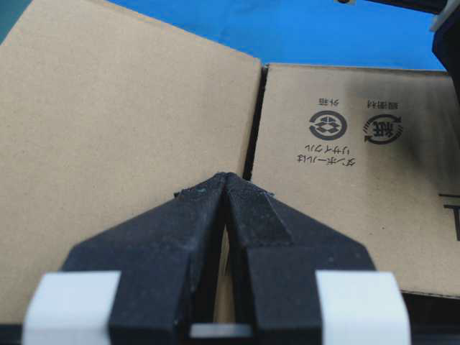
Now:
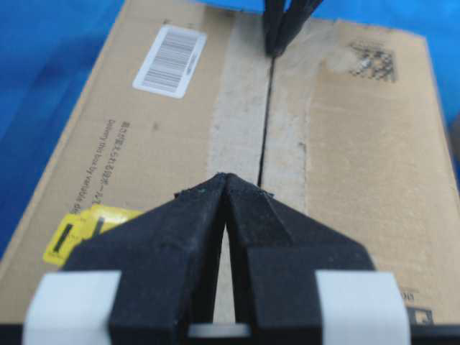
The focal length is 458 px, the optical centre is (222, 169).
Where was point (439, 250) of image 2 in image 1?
out of view
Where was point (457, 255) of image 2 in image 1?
out of view
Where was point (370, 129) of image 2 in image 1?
out of view
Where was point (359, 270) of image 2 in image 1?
on the gripper
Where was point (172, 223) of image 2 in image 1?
on the gripper
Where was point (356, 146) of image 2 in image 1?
out of view
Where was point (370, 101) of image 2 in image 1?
out of view
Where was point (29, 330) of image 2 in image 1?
on the gripper
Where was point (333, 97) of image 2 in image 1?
out of view
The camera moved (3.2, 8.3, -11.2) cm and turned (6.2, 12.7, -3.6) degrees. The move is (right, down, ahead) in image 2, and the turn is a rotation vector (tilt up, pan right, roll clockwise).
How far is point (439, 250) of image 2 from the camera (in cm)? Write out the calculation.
Same point in image 1: out of view, so can't triangulate
Estimated depth ≈ 23.2 cm
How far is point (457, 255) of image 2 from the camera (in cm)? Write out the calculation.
Same point in image 1: out of view, so can't triangulate
Estimated depth ≈ 23.1 cm
